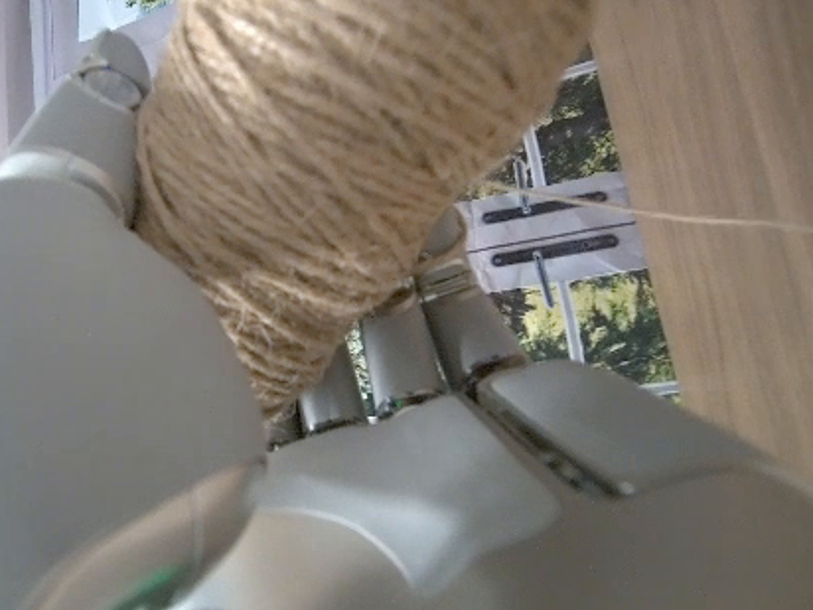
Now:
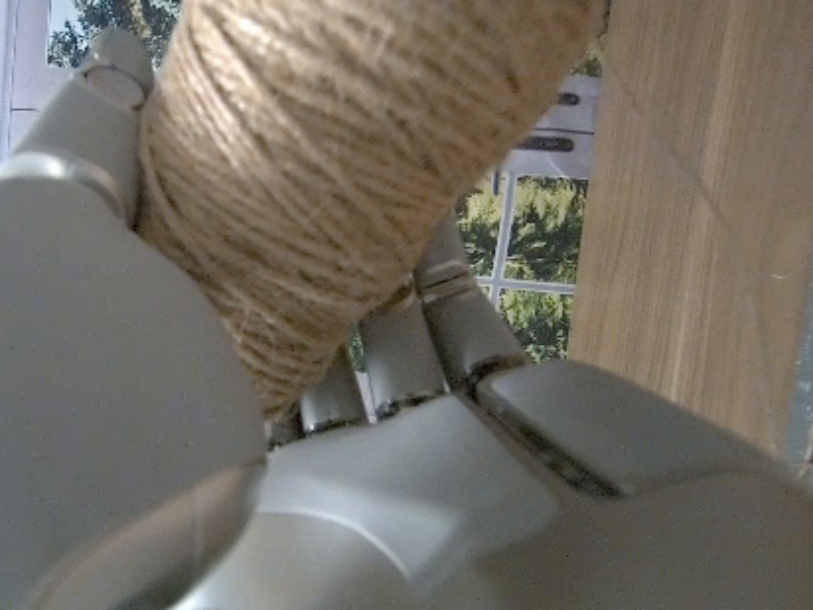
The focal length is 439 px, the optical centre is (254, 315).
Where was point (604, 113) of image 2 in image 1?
[640, 201]
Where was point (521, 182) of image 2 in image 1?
[575, 287]
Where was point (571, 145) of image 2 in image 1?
[614, 239]
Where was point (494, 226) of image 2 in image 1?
[560, 338]
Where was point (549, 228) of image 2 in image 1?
[623, 326]
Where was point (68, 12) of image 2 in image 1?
hidden
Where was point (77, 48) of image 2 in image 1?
hidden
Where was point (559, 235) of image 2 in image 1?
[637, 332]
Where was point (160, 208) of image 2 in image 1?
moved
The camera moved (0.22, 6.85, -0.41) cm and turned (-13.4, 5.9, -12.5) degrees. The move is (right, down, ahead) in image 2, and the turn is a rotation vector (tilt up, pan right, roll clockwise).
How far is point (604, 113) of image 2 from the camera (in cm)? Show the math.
Same point in image 1: (640, 201)
Lens distortion: small, but non-square pixels can throw off triangulation
Depth by eye ≈ 46.9 cm
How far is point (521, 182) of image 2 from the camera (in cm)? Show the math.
Same point in image 1: (575, 287)
Lens distortion: small, but non-square pixels can throw off triangulation
Depth by eye ≈ 50.2 cm
